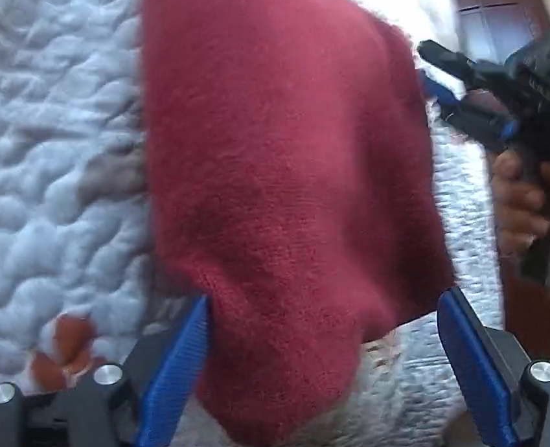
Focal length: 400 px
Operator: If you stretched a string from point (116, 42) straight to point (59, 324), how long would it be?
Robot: 126 mm
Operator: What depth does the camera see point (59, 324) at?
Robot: 137 mm
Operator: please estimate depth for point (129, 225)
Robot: 161 mm
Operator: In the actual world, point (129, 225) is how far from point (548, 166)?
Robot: 253 mm
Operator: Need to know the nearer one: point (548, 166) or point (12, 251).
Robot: point (12, 251)
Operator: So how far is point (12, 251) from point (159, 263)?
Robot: 65 mm
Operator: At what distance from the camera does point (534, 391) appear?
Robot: 65 mm
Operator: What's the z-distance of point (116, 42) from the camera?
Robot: 162 mm
